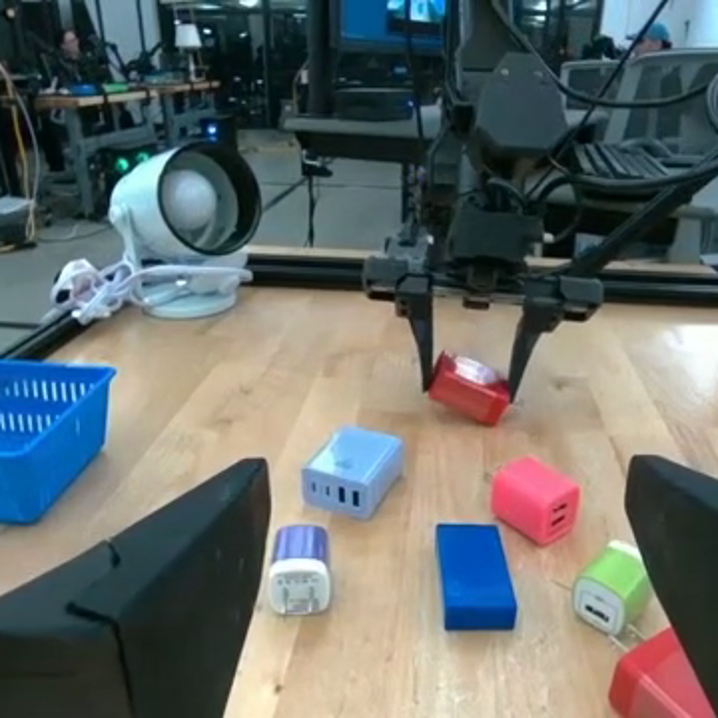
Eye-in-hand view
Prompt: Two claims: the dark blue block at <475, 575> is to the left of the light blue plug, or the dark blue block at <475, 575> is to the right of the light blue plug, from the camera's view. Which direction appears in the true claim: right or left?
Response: Right.

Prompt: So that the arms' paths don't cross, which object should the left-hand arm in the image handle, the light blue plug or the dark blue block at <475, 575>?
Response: The light blue plug.

